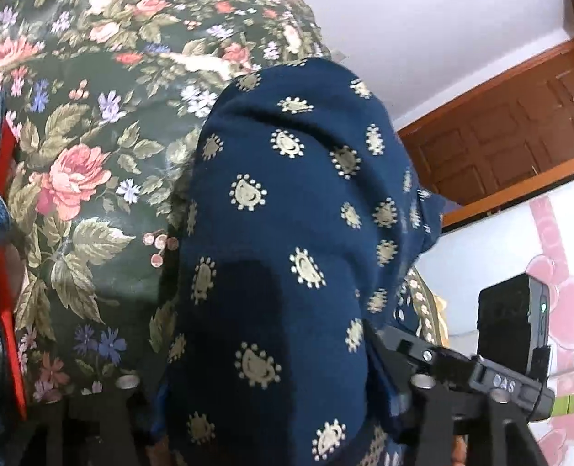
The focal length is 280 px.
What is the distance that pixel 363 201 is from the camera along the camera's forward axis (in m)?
0.10

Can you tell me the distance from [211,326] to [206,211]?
0.04m

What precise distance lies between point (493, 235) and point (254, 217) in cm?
117.9

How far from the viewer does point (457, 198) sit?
158.7cm

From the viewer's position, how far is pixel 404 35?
1.19 meters

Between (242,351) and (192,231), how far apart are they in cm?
4.5

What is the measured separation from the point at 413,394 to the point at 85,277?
0.461 feet

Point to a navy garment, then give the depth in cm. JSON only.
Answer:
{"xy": [284, 234], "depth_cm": 8.5}

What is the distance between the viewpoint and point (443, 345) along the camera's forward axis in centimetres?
33.4

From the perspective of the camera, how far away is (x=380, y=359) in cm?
8.7

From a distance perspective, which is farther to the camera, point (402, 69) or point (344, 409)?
point (402, 69)

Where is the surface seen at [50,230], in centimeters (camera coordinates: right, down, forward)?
(-11.6, -0.4, 10.1)

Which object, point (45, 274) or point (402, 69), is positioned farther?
point (402, 69)

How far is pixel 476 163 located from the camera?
1.48 metres

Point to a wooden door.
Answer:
[526, 129]

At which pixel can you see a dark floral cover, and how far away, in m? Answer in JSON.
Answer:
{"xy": [92, 188], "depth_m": 0.118}

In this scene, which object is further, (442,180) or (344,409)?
(442,180)

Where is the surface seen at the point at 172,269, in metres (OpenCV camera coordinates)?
(-0.058, 0.018, 0.133)

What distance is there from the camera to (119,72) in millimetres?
147

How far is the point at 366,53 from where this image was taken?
1.33 meters
